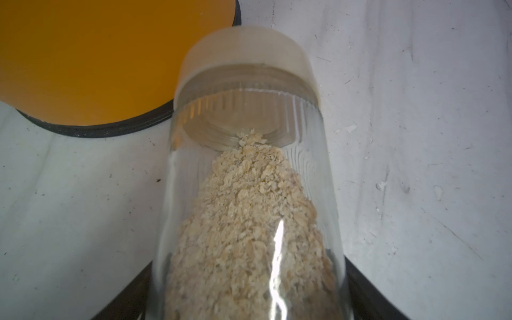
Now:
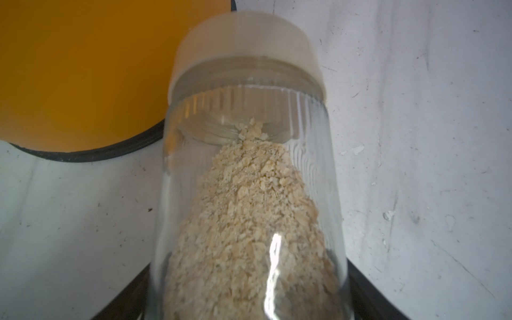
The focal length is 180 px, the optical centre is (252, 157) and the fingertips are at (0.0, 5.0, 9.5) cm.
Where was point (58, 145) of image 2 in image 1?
[77, 120]
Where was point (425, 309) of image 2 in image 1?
[418, 271]
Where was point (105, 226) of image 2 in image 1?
[116, 195]
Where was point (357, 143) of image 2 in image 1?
[350, 122]
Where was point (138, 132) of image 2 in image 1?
[149, 109]
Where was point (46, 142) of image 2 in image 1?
[63, 117]
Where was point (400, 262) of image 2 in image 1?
[393, 228]
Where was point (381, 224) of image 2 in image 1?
[374, 194]
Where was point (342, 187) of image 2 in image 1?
[336, 161]
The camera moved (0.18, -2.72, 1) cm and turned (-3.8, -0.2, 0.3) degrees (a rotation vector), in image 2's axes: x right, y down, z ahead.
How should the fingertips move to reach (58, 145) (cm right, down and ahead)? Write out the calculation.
In image 1: (77, 120)
Lens distortion: small
Without the rotation = (77, 120) rotated by (3.8, 0.2, -0.3) degrees = (75, 108)
Disparity in y = 108 - 145 = -37 px
Pixels from centre = 108 - 157 = -49 px
Depth = (focal length * move down - pixels from centre * move ahead) / disparity = (180 * (-2.72) - (-49) * 1) / (-37) = (-489.6 - (-49)) / (-37) = -440.6 / (-37) = 11.9 cm
Right of the camera = (x - centre x) * depth / focal length = (58 - 252) * 11.9 / 180 = -12.8 cm
Down from the camera = (y - centre y) * depth / focal length = (145 - 157) * 11.9 / 180 = -0.8 cm
From the fingertips = (right, down, depth) - fingertips = (-12.8, -0.8, 11.9) - (0.0, 5.0, 9.5) = (-12.8, -5.8, 2.4) cm
Between the fingers? no
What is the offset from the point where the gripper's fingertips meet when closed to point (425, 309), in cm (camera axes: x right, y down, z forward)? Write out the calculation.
In image 1: (418, 271)
Lens distortion: small
Without the rotation = (418, 271) rotated by (3.8, 0.2, -0.3) degrees = (413, 254)
Disparity in y = 254 - 309 = -55 px
Pixels from centre = 254 - 157 = 97 px
Depth = (focal length * move down - pixels from centre * move ahead) / disparity = (180 * (-2.72) - 97 * 1) / (-55) = (-489.6 - 97) / (-55) = -586.6 / (-55) = 10.7 cm
Right of the camera: about 10.3 cm
Down from the camera: about 8.5 cm
From the fingertips = (right, down, depth) - fingertips = (10.3, 8.5, 10.7) - (0.0, 5.0, 9.5) = (10.3, 3.5, 1.2) cm
Between the fingers? no
